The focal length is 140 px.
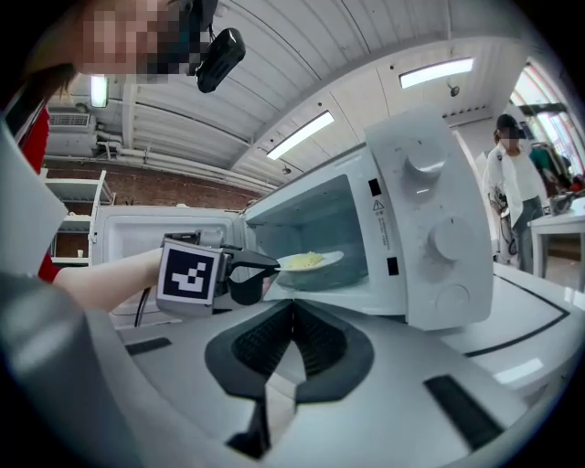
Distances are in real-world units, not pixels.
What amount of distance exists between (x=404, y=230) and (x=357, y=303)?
11.0 centimetres

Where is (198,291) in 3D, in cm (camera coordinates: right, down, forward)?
(-8.7, 5.5, 10.7)

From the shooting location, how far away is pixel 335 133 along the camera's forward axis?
2.042m

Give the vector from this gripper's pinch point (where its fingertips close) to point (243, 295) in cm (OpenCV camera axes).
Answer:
(-6.2, 3.6, 6.9)

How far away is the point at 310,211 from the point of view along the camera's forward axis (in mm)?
375

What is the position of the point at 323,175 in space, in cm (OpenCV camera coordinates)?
(4.3, -8.1, 18.8)

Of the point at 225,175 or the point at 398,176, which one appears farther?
the point at 225,175

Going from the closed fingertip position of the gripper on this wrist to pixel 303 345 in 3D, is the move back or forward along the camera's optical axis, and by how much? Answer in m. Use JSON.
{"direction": "back", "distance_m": 0.022}

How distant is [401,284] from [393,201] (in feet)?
0.299

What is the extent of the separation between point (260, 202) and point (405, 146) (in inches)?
10.05

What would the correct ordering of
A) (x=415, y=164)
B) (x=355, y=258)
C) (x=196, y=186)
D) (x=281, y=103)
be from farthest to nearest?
(x=196, y=186), (x=281, y=103), (x=355, y=258), (x=415, y=164)

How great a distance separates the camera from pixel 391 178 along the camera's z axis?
11.2 centimetres

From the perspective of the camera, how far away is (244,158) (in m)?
2.146

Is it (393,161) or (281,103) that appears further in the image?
(281,103)

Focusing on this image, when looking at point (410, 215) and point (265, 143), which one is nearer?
point (410, 215)

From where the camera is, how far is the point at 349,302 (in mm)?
168

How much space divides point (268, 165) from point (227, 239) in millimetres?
2825

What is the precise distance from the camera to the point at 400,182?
106mm

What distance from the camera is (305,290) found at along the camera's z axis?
0.226 meters

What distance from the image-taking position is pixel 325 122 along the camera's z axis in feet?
4.724

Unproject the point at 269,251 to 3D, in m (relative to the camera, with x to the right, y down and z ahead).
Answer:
(-0.066, 0.057, 0.374)

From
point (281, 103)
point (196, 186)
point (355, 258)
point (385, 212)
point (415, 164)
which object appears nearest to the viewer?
point (415, 164)

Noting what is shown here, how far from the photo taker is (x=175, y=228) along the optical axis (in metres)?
0.223

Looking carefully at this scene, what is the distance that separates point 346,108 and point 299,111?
75.7 cm

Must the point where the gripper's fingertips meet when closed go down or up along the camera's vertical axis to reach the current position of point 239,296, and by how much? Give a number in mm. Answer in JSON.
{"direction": "down", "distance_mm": 36}

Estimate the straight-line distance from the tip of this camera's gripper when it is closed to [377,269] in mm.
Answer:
115

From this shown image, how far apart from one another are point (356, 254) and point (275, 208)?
0.286 metres
